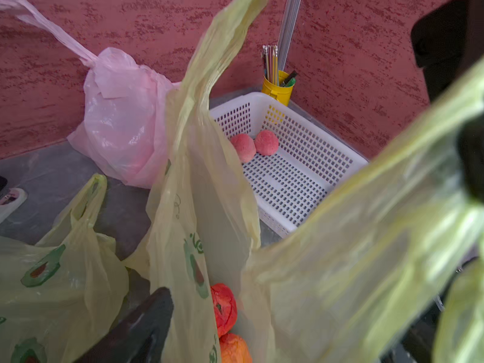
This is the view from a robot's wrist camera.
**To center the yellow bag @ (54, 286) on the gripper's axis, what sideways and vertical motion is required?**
left 0.285 m; down 0.152 m

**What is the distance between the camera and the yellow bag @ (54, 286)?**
0.270 m

